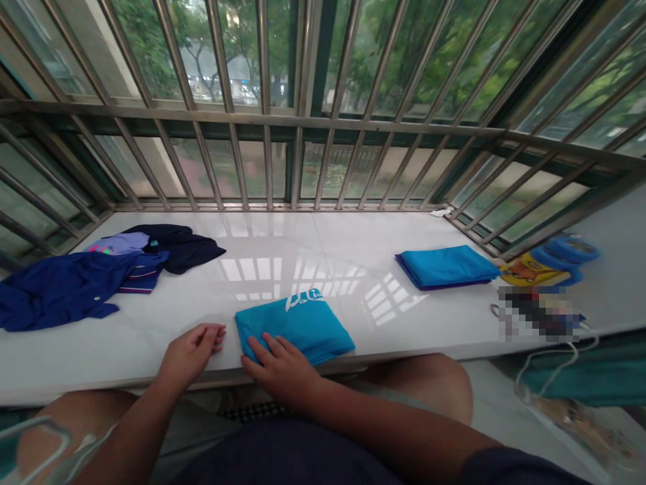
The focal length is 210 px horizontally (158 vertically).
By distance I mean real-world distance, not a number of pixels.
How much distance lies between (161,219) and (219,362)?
2.230 ft

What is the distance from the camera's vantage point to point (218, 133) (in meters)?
0.65

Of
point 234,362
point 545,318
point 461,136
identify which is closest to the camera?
point 234,362

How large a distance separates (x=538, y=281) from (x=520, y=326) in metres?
0.18

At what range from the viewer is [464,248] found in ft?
2.34

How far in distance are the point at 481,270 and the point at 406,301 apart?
0.89 m

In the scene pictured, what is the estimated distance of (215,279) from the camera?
1306mm

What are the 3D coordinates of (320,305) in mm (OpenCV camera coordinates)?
(-10, 209, 534)

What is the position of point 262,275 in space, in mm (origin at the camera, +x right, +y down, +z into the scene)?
(-422, 300, 1420)

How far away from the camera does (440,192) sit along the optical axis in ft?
3.38

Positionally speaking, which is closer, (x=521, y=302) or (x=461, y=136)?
(x=521, y=302)

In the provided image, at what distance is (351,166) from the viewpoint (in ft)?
2.49

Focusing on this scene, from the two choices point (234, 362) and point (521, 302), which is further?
point (521, 302)

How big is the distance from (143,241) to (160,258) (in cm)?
12.7

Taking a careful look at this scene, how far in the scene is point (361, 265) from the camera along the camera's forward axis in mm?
1230

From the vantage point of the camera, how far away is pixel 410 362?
663 mm

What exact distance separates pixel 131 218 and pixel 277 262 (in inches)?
31.84

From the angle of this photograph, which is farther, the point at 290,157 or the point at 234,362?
the point at 290,157

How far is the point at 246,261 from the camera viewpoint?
4.048 feet

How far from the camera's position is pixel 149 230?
2.095 feet

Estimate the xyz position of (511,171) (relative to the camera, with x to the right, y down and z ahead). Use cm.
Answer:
(67.1, -33.5, 80.0)

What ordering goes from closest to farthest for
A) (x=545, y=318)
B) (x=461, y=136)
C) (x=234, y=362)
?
1. (x=234, y=362)
2. (x=545, y=318)
3. (x=461, y=136)

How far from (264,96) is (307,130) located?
0.554ft
